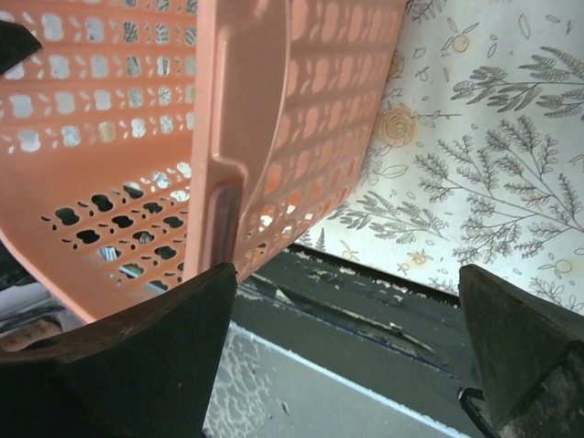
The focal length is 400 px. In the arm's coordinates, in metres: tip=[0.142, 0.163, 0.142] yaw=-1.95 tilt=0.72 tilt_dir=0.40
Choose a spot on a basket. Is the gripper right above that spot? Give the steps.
Basket: pixel (95, 137)
Going straight down, the gripper lands at: (460, 183)
Error right in the image ~ -0.227 m
Error up in the image ~ 0.027 m
Image right, in the arm's axes = (cos(yaw), sin(yaw)) = (cos(-1.95), sin(-1.95)) = (-0.370, -0.929)
Image up, in the arm's axes = (-sin(yaw), cos(yaw)) = (0.929, -0.370)
Move = error right * image right + error up * image up = -0.227 * (-0.370, -0.929) + 0.027 * (0.929, -0.370) = (0.109, 0.201) m
Target = tip + move = (0.142, 0.163) + (0.109, 0.201) = (0.251, 0.364) m
Length of the move = sqrt(0.109**2 + 0.201**2) = 0.229 m
Lined up (within 0.02 m)? 0.229 >= 0.02, so no
